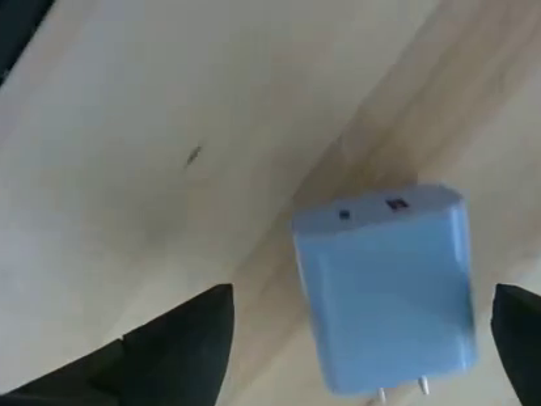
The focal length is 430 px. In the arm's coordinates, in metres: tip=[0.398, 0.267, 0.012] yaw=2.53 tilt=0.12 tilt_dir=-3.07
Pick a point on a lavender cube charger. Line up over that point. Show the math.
Lavender cube charger: at (389, 288)
Going straight down, the gripper lands at: (373, 309)
Gap right in the image ≈ 0.002 m
Gap up in the image ≈ 0.009 m
Image right, in the arm's axes = (cos(yaw), sin(yaw)) = (cos(2.53), sin(2.53)) = (-0.819, 0.574)
Image up, in the arm's axes = (-sin(yaw), cos(yaw)) = (-0.574, -0.819)
Move = gap right × image right + gap up × image up = 0.002 × (-0.819, 0.574) + 0.009 × (-0.574, -0.819) = (-0.007, -0.006) m
Goal = tip + move = (0.398, 0.267) + (-0.007, -0.006) = (0.391, 0.261) m
Length of the move = √((-0.007)² + (-0.006)²) = 0.009 m
Lined up to begin with (within 0.02 m)? 0.009 < 0.02, so yes
